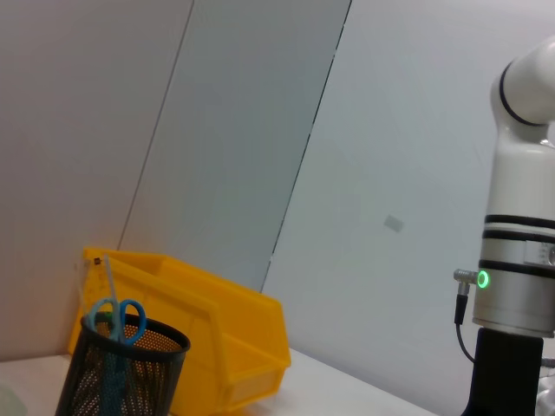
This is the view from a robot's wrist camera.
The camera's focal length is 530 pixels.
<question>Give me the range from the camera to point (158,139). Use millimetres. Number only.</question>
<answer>638</answer>
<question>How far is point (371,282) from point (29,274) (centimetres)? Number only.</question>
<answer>56.4</answer>
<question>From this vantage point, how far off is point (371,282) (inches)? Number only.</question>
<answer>35.9</answer>
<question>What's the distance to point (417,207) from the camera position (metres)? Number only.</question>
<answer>0.894</answer>
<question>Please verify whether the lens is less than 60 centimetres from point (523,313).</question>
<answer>yep</answer>
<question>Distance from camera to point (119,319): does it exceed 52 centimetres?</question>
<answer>nope</answer>
